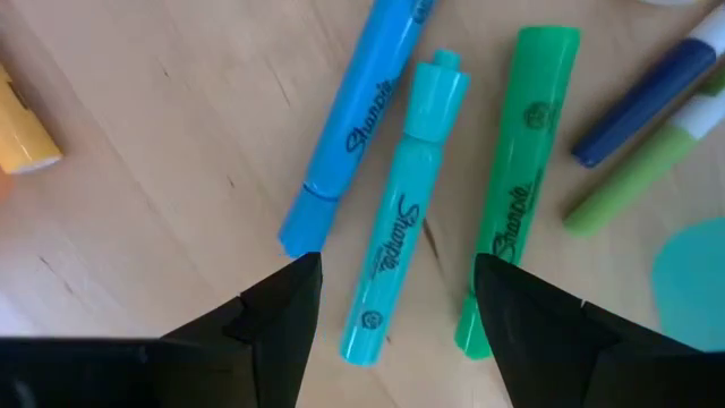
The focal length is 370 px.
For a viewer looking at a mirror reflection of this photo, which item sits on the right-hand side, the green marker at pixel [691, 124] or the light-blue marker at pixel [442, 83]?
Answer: the light-blue marker
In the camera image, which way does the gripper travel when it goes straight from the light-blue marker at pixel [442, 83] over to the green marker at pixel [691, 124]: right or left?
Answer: right
